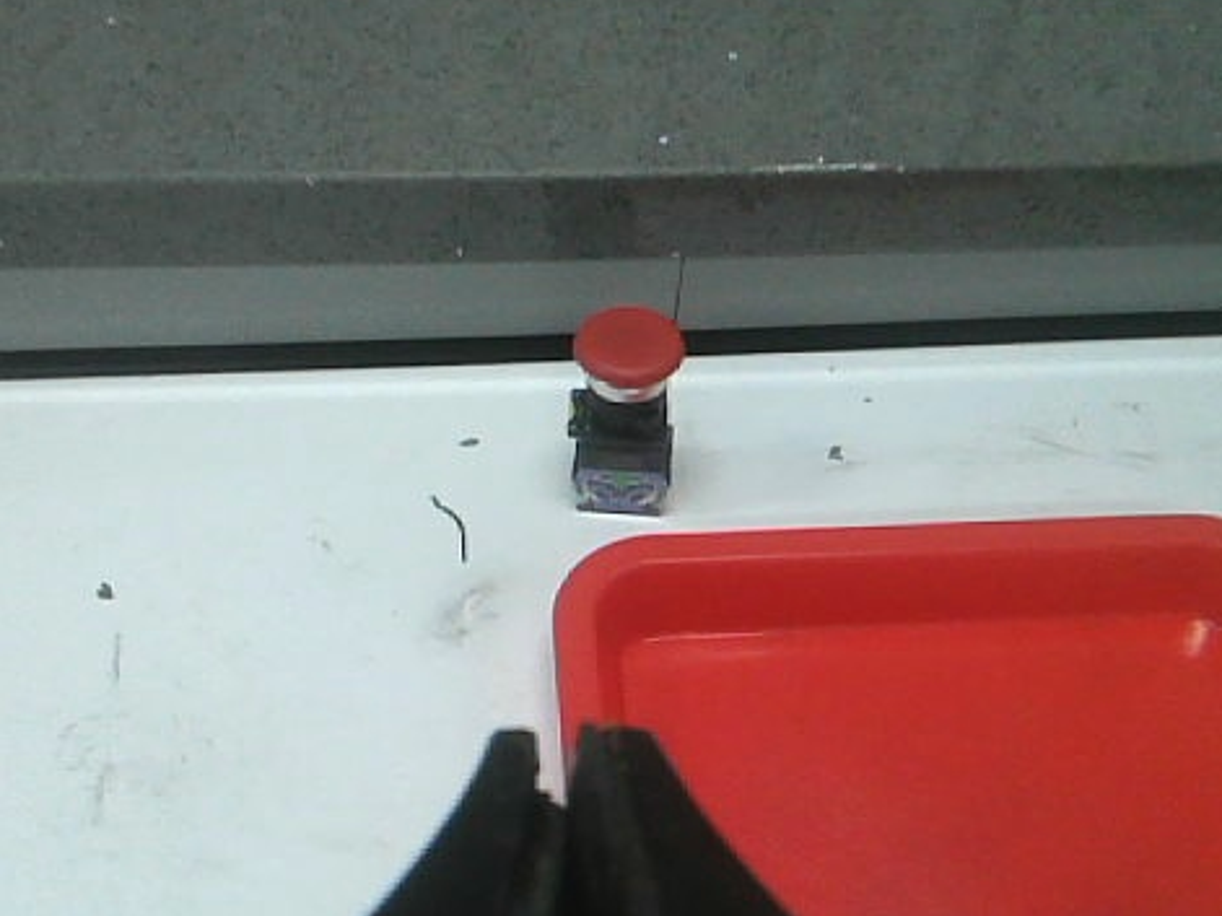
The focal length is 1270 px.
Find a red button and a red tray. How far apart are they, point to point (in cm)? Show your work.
Red button: at (631, 349), depth ≈ 43.5 cm
Red tray: at (1070, 771), depth ≈ 41.4 cm
Difference across the image ≈ 19.9 cm
Depth difference = 43.5 - 41.4 = 2.1 cm
Straight-line distance = √(difference across the image² + depth difference²) = √(19.9² + 2.1²) = 20.0 cm
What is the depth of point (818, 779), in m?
0.41
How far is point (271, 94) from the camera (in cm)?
49.2
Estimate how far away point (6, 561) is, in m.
0.46
